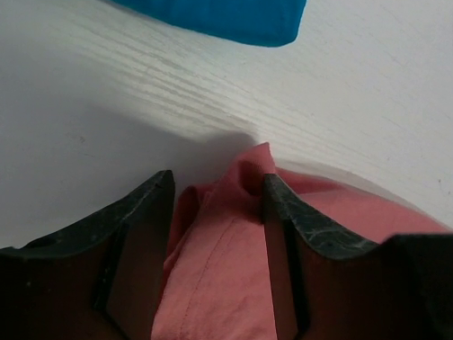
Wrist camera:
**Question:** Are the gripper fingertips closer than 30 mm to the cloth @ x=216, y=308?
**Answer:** no

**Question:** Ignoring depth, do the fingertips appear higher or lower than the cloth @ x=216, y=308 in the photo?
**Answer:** higher

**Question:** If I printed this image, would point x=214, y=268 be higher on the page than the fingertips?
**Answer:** no

